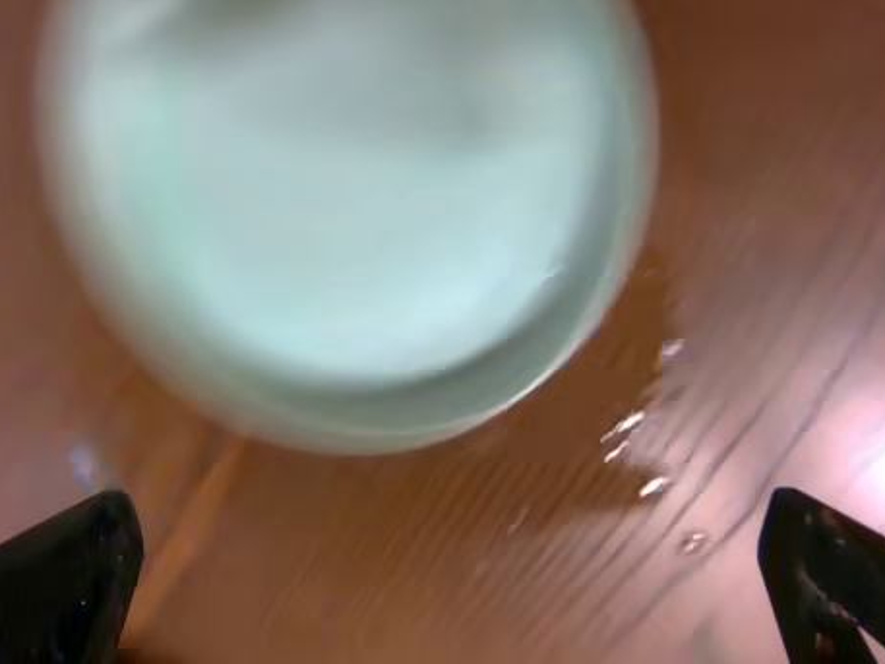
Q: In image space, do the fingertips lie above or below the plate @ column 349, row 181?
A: below
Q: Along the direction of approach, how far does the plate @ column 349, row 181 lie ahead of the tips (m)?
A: 0.153 metres
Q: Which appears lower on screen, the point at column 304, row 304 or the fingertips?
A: the fingertips
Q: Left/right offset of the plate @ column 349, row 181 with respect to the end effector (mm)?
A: 33 millimetres left
